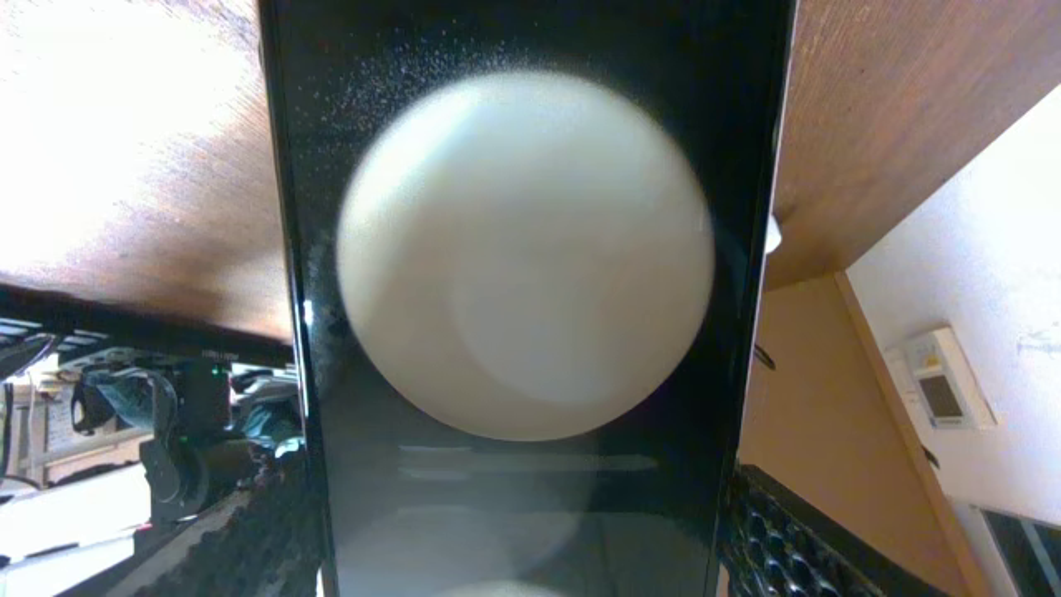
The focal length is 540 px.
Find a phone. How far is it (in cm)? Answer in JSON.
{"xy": [466, 513], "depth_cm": 9.4}
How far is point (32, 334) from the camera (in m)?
0.381
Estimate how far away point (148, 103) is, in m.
0.229
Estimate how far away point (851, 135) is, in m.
0.408
